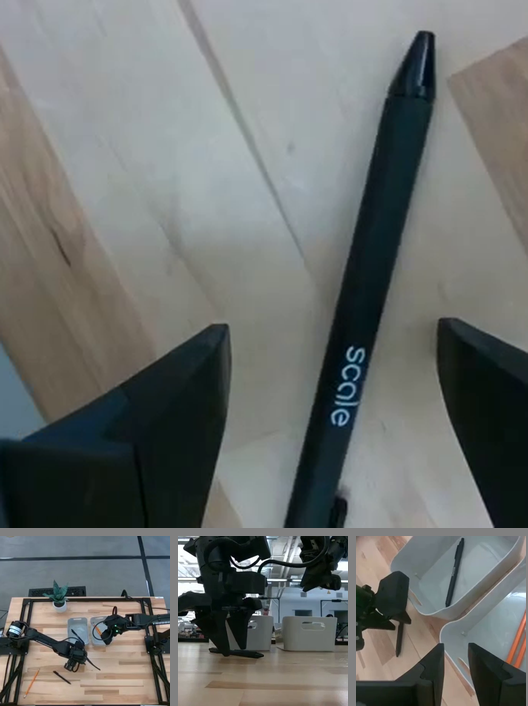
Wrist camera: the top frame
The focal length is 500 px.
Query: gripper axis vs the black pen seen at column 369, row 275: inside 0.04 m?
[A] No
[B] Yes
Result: B
